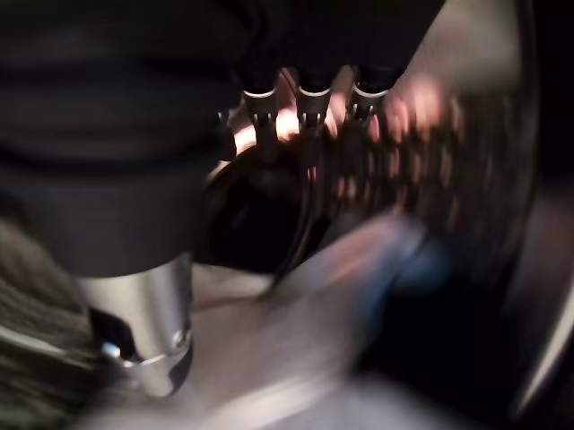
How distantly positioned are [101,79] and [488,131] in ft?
0.601

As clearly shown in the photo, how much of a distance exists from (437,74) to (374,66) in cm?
9.8

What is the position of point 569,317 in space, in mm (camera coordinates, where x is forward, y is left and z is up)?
(133, -141, -42)

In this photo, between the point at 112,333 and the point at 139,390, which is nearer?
the point at 112,333

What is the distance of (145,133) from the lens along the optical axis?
0.048 m

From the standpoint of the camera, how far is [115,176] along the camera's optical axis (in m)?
0.050

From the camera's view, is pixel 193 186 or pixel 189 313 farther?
pixel 189 313

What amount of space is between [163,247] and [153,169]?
0.019 metres

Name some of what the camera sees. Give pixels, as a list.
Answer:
- pale cloth (342, 295)

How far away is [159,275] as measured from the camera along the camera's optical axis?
0.219 ft

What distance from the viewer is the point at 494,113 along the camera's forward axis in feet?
0.503

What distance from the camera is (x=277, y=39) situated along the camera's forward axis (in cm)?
6.8

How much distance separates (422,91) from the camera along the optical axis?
0.158m

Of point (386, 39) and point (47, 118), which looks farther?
point (386, 39)

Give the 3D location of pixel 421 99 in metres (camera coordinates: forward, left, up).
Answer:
(0.158, -0.083, 0.072)

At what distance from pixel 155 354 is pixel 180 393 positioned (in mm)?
51

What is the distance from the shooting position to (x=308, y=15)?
0.212ft

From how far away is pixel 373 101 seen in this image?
121mm
